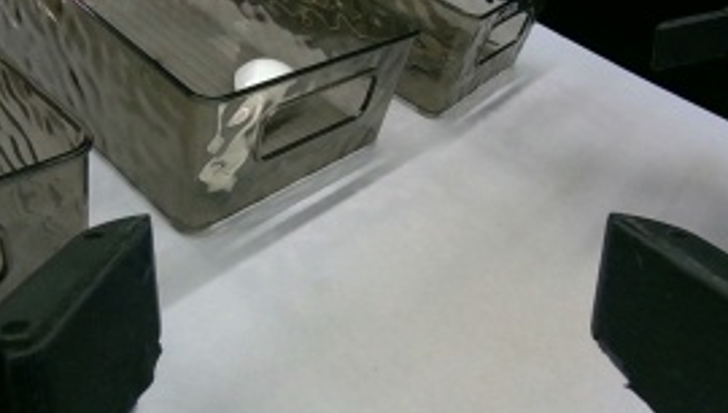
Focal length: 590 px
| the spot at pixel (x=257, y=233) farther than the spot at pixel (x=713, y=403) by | 8.1 inches |
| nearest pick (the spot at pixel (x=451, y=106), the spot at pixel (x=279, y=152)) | The spot at pixel (x=279, y=152) |
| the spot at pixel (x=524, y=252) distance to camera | 13.0 inches |
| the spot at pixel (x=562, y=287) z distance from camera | 12.5 inches |
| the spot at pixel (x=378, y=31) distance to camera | 13.3 inches |
